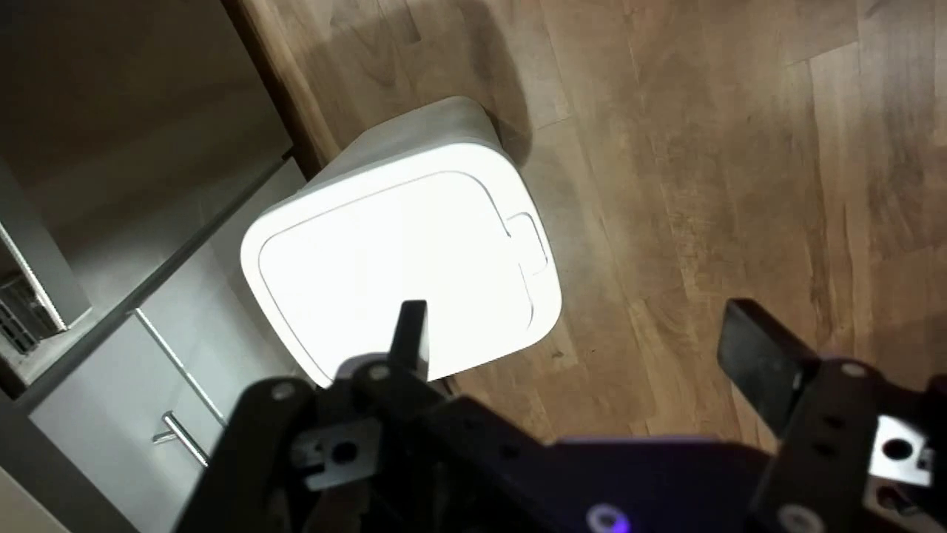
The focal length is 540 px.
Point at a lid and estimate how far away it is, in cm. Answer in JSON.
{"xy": [416, 241], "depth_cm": 68.2}
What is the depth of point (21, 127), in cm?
49.4
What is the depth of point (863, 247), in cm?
134.1
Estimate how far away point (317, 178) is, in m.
0.774
